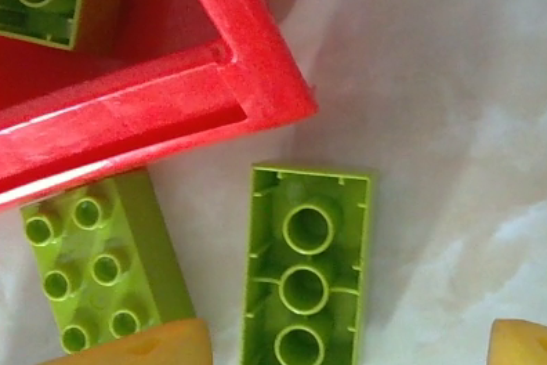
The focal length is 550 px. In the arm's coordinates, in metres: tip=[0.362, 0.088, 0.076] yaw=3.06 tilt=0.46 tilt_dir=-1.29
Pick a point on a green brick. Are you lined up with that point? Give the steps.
Green brick: pixel (311, 214)
Where the gripper would land: (387, 256)
Offset right in the picture ≈ -0.020 m
Offset up in the picture ≈ 0.014 m
Picture right, in the arm's axes = (cos(yaw), sin(yaw)) = (cos(3.06), sin(3.06)) = (-0.997, 0.082)
Picture up, in the arm's axes = (-sin(yaw), cos(yaw)) = (-0.082, -0.997)
Move = offset right × picture right + offset up × picture up = -0.020 × (-0.997, 0.082) + 0.014 × (-0.082, -0.997) = (0.019, -0.016) m
Goal = tip + move = (0.362, 0.088) + (0.019, -0.016) = (0.381, 0.072) m
Distance to move = √(0.019² + (-0.016)²) = 0.025 m
Lined up (within 0.02 m)? 0.025 ≥ 0.02, so no
